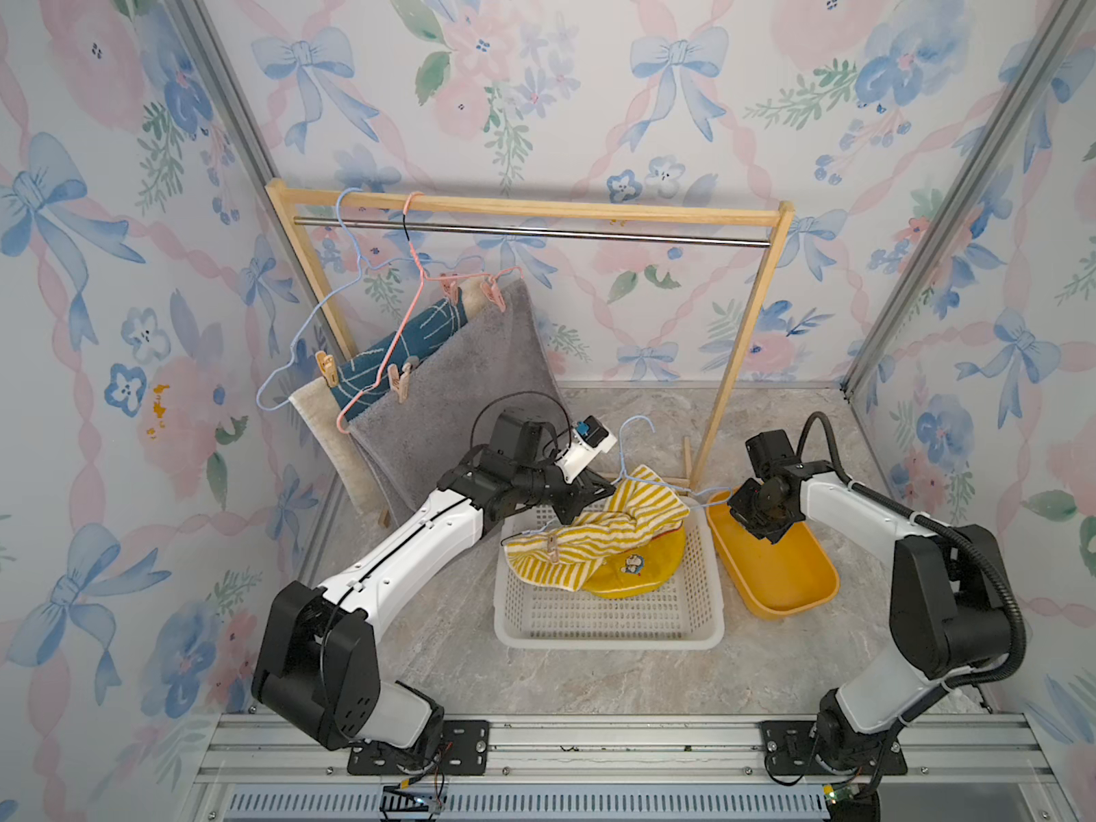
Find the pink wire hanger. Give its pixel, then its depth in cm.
(379, 382), 65.5 cm
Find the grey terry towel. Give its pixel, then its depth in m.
(497, 362), 0.850 m
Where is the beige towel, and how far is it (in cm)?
(318, 405), 71.3 cm
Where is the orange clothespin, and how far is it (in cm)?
(326, 362), 66.6 cm
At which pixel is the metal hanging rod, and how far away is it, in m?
(317, 220), 0.632 m
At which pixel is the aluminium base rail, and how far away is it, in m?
(604, 768), 0.748 m
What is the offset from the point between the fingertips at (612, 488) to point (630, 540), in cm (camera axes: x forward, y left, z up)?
2.1, -3.1, -8.3
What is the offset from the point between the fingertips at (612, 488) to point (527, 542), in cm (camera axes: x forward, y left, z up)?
1.1, 13.2, -8.6
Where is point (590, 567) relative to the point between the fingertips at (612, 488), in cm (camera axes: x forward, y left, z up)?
7.1, 3.2, -14.0
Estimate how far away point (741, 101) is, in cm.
81.4
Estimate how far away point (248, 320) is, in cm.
84.7
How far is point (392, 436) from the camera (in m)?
0.712
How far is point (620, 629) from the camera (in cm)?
86.4
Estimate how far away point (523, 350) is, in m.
0.933
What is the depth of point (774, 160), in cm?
87.5
